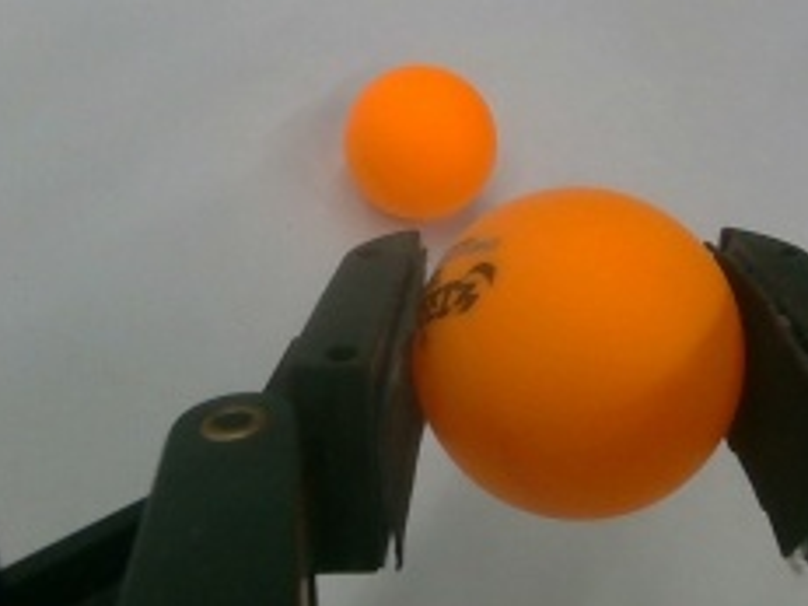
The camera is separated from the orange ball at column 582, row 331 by 6.8 centimetres.
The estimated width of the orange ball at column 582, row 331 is 3.4 centimetres.
